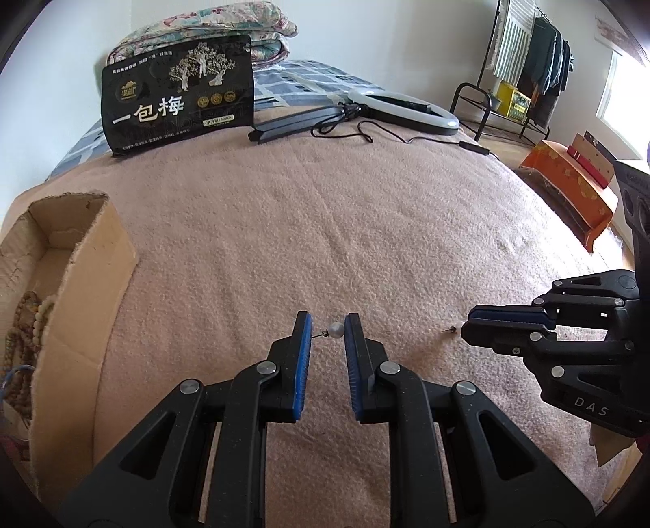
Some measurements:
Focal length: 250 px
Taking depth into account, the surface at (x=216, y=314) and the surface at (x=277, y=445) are 87 mm apart.
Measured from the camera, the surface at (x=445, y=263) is 191 mm away.
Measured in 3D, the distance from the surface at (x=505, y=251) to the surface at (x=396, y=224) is 126 mm.
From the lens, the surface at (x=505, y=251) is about 213 mm away.
